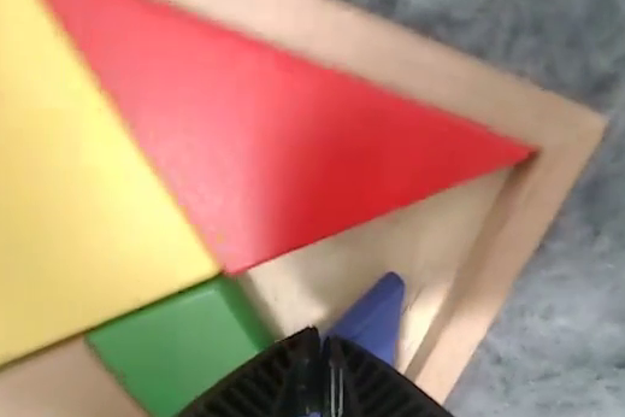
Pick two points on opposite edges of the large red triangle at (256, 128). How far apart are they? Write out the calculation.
Physical size ~ 4.3 cm
Opposite edges: (210, 250), (286, 52)
Apparent size = sqrt((286 - 210)**2 + (250 - 52)**2) = 212 px
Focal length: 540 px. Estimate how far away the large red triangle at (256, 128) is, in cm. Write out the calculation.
Depth = focal length * physical size / apparent size = 540 * 4.3 / 212 = 11.0 cm
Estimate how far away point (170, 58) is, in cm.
9.7
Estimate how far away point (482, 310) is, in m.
0.123
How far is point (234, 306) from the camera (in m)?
0.122
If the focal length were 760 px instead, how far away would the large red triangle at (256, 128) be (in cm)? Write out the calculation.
Depth = focal length * physical size / apparent size = 760 * 4.3 / 212 = 15.4 cm
